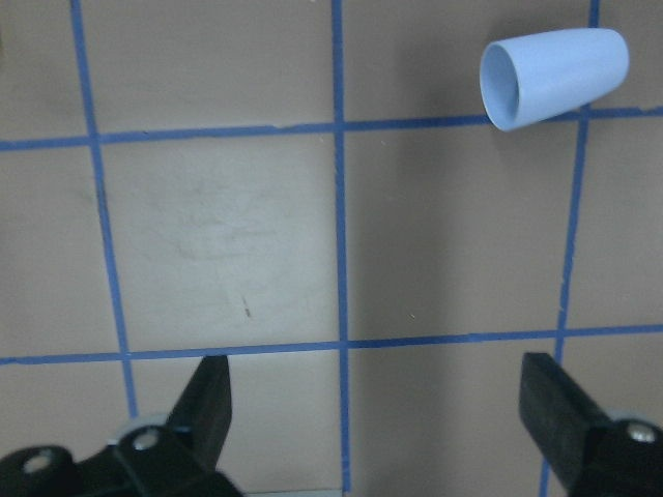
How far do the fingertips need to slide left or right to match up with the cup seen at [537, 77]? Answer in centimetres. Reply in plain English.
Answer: 14.3 cm to the right to line up with the cup seen at [537, 77].
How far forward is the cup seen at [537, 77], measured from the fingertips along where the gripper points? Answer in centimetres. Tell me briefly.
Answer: 27.0 cm forward.
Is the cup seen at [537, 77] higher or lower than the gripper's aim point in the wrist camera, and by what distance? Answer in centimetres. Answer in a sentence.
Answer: Offset is 12.5 cm up.
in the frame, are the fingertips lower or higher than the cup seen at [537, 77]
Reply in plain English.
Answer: The fingertips are lower in the frame.
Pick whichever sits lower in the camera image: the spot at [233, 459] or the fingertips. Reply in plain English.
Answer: In the camera image, the spot at [233, 459] appears lower than the fingertips.
